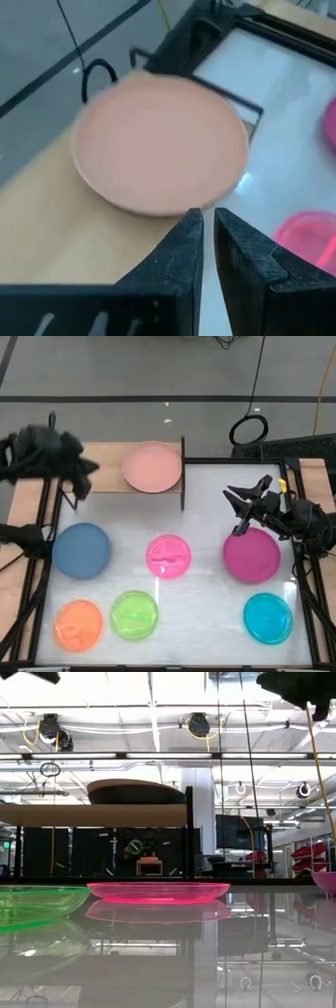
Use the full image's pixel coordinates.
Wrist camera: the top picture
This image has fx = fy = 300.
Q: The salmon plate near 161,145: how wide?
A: My estimate is 8.7 inches.
